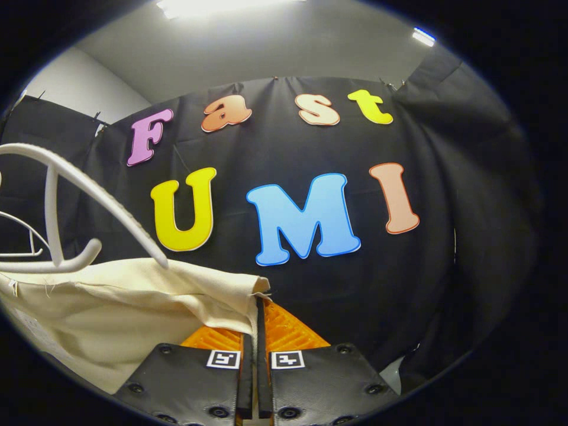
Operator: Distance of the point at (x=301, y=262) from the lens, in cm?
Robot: About 58.0 centimetres
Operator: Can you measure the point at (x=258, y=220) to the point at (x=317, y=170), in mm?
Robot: About 286 millimetres
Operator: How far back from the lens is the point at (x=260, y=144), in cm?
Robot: About 65.6 centimetres
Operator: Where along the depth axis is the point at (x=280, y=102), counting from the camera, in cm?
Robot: About 70.7 centimetres
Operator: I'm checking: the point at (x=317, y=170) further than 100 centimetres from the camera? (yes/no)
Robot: No
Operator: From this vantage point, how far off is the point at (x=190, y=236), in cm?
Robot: About 57.5 centimetres
